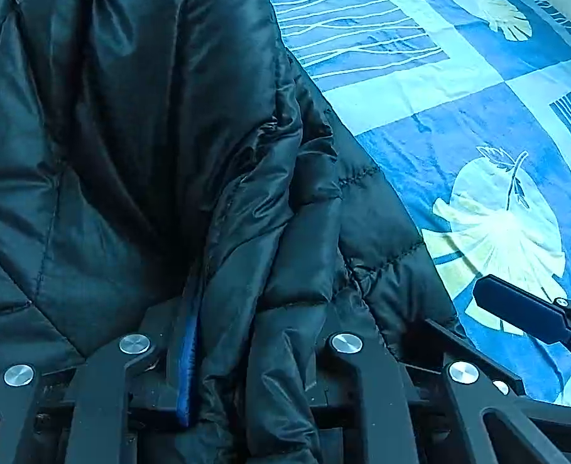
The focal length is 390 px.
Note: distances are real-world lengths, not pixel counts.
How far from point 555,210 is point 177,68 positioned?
289mm

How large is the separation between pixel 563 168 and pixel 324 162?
277mm

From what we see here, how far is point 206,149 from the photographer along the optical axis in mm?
129

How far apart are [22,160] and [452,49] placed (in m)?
0.350

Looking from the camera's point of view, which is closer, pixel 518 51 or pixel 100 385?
pixel 100 385

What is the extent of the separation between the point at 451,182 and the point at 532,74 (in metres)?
0.217

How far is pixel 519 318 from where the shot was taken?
165 millimetres

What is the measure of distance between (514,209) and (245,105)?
0.218 m

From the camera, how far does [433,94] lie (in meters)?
0.274

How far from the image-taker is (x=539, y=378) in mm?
191

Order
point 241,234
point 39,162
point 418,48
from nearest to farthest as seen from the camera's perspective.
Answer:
point 241,234, point 39,162, point 418,48

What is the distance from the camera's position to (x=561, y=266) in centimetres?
23.1

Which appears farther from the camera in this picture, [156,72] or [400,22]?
[400,22]

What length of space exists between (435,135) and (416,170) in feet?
0.128

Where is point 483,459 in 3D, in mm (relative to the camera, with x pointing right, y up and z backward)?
(34, -39, -51)

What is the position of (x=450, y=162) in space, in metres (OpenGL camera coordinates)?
(0.114, 0.044, -0.246)

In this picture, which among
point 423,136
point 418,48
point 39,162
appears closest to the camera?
point 39,162

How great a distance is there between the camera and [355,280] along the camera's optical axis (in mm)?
149

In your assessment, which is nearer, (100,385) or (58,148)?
(100,385)

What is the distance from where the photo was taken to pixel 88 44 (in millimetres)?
127

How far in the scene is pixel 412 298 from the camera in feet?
0.498

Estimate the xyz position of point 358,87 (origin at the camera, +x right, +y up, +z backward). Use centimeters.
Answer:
(5.5, 10.1, -26.1)

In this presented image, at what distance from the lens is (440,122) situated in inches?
10.31
